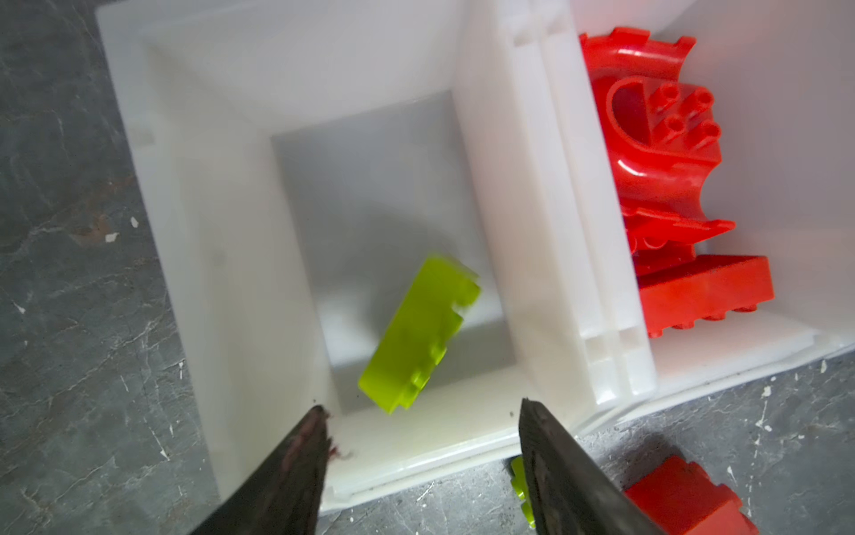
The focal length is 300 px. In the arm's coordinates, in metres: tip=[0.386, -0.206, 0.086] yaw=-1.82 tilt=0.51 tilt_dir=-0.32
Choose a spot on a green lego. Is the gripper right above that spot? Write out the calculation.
Green lego: pixel (425, 324)
Going straight down, the gripper lands at: (424, 388)
Error right in the picture ≈ 0.001 m
Error up in the picture ≈ 0.026 m
Picture right, in the arm's axes = (cos(yaw), sin(yaw)) = (cos(-1.82), sin(-1.82)) = (-0.247, -0.969)
Picture up, in the arm's axes = (-sin(yaw), cos(yaw)) = (0.969, -0.247)
Move = error right × picture right + error up × picture up = 0.001 × (-0.247, -0.969) + 0.026 × (0.969, -0.247) = (0.025, -0.007) m
Target = tip + move = (0.386, -0.206) + (0.025, -0.007) = (0.411, -0.213) m
Length of the move = √(0.025² + (-0.007)²) = 0.026 m
Lined up (within 0.02 m)? 0.026 ≥ 0.02, so no
